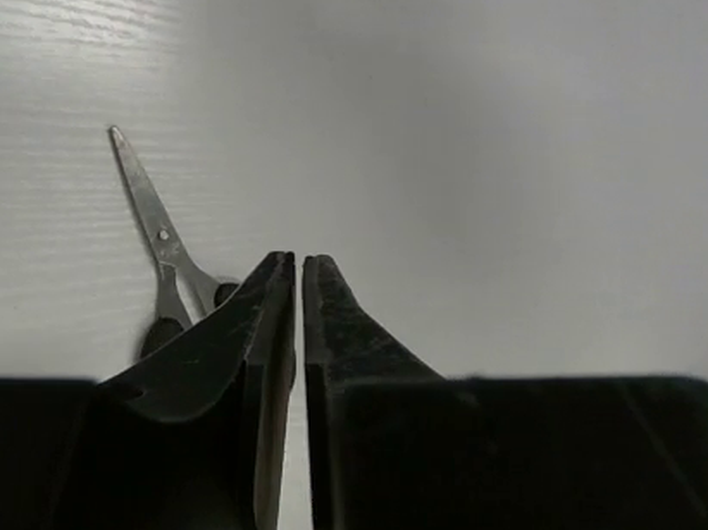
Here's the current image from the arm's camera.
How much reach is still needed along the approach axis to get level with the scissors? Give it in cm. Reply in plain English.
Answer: Along the gripper's pointing direction, the scissors lies ahead of the fingertips by 4.7 cm.
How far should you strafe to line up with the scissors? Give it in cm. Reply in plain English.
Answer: Laterally, the scissors lies away from the gripper tips by 4.6 cm left.
